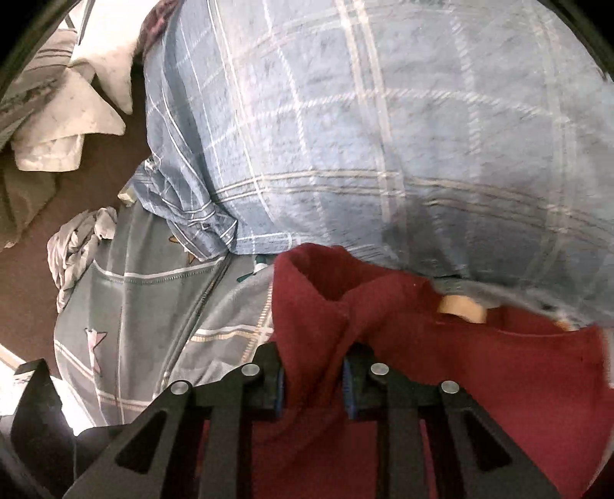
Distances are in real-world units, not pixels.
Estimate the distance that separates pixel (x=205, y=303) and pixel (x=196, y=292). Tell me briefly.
Straight-line distance, pixel (x=205, y=303) to pixel (x=196, y=292): 23 mm.
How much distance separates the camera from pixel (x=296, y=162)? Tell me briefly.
The depth at pixel (x=296, y=162) is 217 mm.
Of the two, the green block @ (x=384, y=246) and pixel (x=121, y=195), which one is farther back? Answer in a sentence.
I don't see the green block anywhere in the frame.
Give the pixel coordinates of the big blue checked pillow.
(x=384, y=134)
